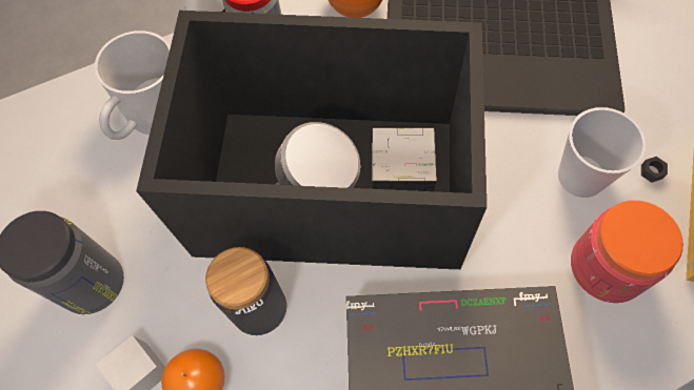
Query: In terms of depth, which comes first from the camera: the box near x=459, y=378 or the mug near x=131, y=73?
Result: The box.
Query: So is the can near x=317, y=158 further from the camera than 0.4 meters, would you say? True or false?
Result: True.
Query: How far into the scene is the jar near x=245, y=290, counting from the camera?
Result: 0.527 meters.
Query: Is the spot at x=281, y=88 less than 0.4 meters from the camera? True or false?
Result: False.
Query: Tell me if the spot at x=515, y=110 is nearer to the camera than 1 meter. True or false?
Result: True.
